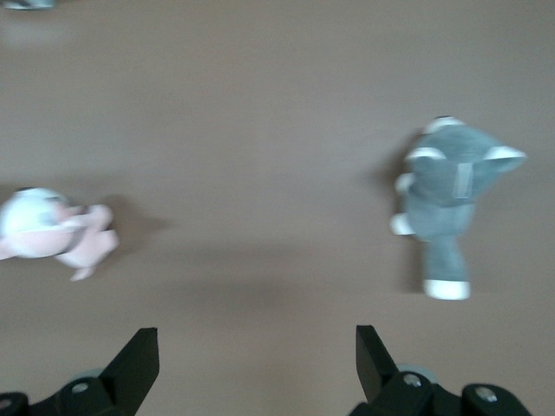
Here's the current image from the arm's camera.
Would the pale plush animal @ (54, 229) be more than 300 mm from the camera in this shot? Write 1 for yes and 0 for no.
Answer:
1
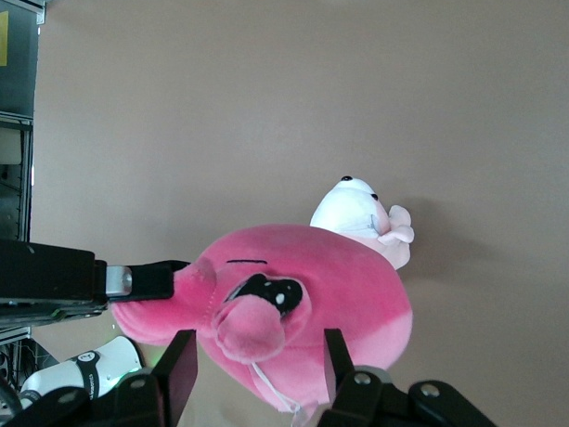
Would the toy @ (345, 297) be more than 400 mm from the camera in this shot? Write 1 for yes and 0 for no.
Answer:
0
